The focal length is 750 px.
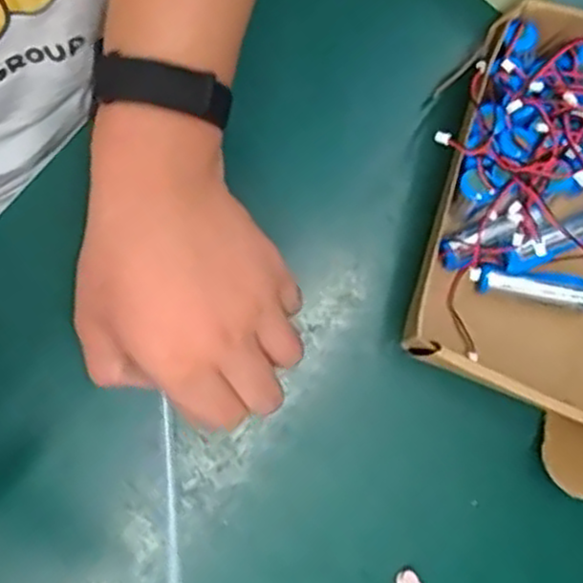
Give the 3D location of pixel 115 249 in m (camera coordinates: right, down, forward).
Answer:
(-0.088, -0.022, 0.375)

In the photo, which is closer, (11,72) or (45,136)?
(11,72)

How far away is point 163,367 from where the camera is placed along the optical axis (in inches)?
15.07

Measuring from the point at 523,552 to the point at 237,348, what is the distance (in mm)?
213

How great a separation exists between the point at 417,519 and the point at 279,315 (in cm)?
14.6

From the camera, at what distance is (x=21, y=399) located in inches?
18.35

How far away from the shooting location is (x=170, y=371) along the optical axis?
1.257 ft

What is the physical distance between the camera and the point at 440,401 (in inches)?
18.01

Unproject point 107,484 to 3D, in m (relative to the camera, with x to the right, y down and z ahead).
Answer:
(-0.105, 0.106, 0.454)

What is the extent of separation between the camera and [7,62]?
404mm

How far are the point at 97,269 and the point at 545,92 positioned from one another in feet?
0.85

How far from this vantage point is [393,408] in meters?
0.46

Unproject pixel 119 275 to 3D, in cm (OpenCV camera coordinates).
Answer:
(-8.6, -0.9, 37.7)

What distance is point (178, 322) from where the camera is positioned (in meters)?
0.38

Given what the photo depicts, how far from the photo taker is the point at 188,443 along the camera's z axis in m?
0.45

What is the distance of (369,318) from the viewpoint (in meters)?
0.46

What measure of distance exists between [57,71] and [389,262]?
230 mm

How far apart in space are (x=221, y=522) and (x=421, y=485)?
0.375 feet

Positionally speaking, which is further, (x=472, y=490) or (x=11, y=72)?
(x=472, y=490)

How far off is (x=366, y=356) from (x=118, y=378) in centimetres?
14.4

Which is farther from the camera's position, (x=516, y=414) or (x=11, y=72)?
(x=516, y=414)
